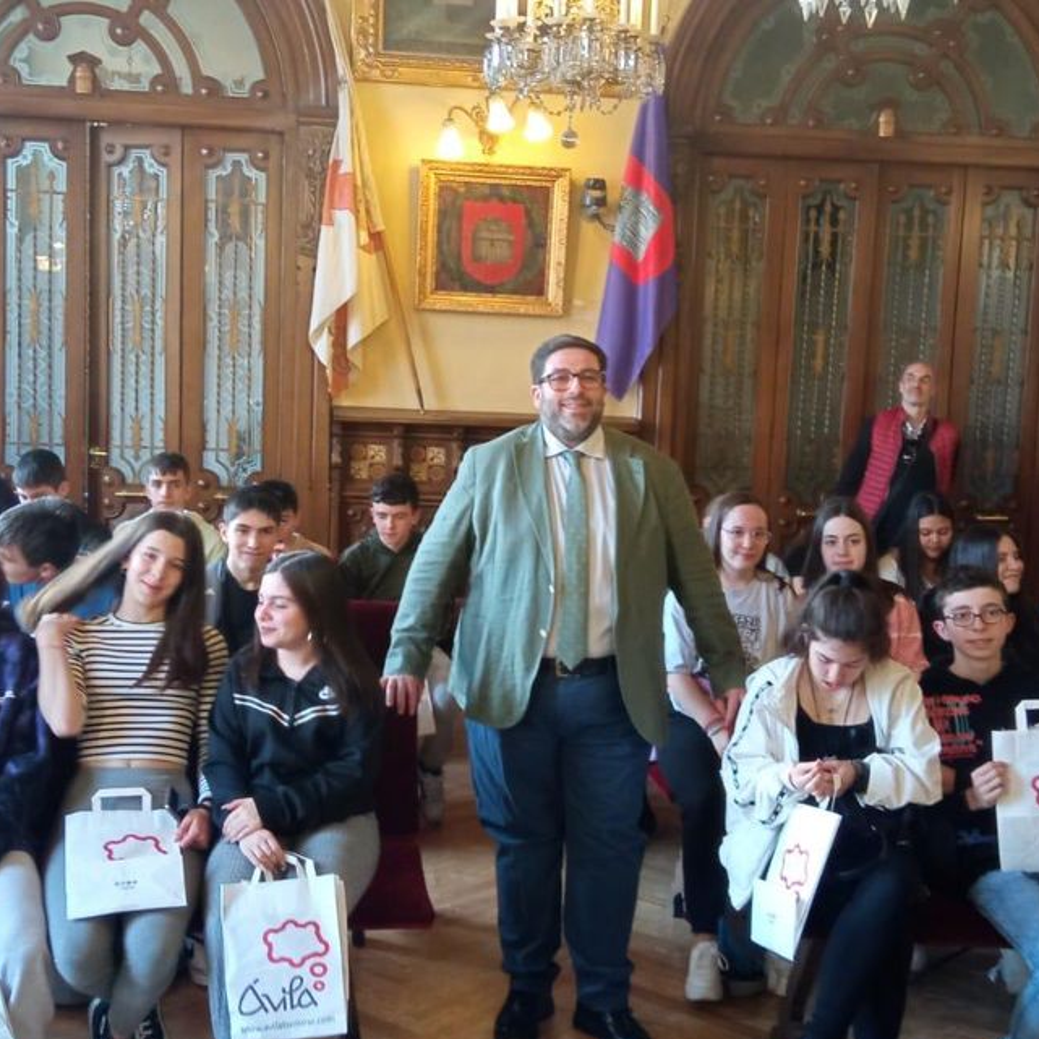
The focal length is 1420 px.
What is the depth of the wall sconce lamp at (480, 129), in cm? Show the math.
Edges: (439, 130), (510, 130)
Actual size: about 33.3 cm
Size in the image = 510 - 439 = 71 px
Depth = focal length * actual size / size in the image = 1420 * 33.3 / 71 = 666.0 cm
